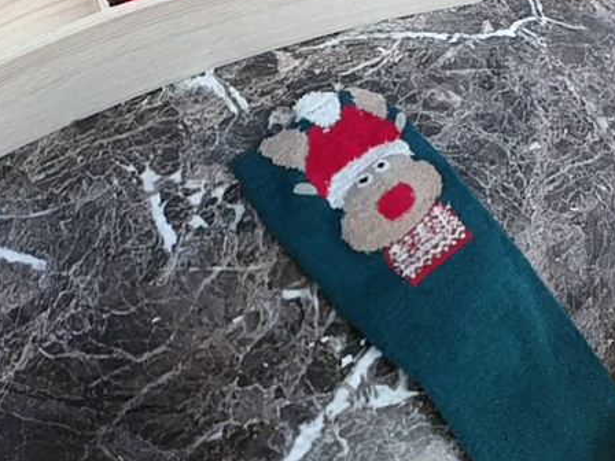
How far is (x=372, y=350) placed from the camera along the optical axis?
182 millimetres

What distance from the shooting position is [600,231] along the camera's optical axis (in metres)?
0.22

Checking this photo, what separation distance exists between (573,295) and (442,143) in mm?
100

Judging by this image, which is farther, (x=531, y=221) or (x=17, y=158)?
(x=531, y=221)

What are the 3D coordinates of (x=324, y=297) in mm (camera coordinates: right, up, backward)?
(7, -27, -187)

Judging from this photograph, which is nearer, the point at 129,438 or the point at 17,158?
the point at 129,438

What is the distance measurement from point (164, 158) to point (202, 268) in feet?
0.17

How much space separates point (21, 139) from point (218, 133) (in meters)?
0.09

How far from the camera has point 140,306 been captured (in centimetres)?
17.4

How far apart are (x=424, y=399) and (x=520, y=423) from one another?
0.04 metres

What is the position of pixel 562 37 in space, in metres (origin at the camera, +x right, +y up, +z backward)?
(0.177, 0.138, -0.280)

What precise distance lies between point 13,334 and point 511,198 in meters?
0.23

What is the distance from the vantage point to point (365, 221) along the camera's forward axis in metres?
0.19

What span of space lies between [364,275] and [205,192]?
74mm

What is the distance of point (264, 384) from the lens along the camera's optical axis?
17.1 centimetres

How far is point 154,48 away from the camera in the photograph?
18.6cm

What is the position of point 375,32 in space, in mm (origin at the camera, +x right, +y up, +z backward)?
(37, 111, -247)

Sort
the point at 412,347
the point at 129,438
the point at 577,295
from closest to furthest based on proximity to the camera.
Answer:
1. the point at 129,438
2. the point at 412,347
3. the point at 577,295

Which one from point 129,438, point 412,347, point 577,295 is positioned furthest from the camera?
point 577,295

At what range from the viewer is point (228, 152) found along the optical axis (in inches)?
8.04

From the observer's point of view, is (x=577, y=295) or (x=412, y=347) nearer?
(x=412, y=347)

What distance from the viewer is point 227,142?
0.676 feet

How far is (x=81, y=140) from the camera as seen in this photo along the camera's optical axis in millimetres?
196
